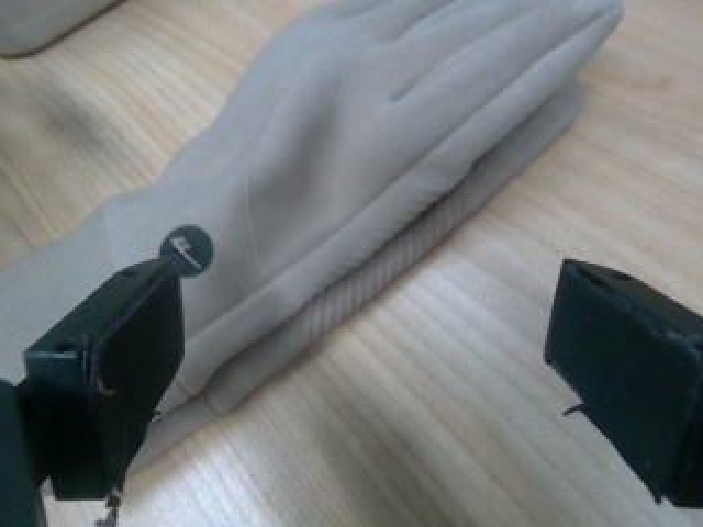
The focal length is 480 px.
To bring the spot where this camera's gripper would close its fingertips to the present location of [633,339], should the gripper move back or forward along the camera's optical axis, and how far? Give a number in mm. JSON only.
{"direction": "back", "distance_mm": 38}

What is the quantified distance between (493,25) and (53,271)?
16.2 cm

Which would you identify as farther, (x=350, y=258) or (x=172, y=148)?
(x=172, y=148)

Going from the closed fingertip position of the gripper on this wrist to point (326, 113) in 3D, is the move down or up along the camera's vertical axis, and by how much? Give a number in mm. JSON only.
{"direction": "up", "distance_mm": 52}

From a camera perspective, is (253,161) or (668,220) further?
(668,220)

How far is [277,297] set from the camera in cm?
13.2

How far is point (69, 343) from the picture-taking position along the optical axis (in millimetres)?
61

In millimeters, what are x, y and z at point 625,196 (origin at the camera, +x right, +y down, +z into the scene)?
(90, -22, 163)

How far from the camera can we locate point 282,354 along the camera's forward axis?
0.471ft

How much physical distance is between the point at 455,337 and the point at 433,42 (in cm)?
9.1

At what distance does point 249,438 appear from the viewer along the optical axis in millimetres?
137

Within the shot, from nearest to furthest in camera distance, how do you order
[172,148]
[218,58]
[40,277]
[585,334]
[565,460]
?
[585,334], [565,460], [40,277], [172,148], [218,58]

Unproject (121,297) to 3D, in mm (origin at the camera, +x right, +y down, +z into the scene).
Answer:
(-37, 5, 74)

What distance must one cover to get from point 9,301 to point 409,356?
0.415 ft

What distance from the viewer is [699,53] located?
0.620ft

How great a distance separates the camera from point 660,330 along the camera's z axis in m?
0.07

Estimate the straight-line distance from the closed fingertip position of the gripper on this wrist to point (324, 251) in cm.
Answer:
2.9

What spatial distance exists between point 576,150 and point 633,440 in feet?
0.41

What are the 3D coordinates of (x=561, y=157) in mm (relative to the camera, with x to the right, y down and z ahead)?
(73, -38, 173)

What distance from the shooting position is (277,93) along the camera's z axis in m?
0.15

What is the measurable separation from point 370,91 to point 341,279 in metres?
0.06

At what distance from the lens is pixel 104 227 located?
0.15 m

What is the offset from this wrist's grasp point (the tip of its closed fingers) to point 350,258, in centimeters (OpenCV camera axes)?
(-0.1, -0.8, 2.8)

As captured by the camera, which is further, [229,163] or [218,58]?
[218,58]

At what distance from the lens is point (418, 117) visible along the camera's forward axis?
0.14m

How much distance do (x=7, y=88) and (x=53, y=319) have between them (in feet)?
0.54

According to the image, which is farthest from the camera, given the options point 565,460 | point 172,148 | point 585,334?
point 172,148
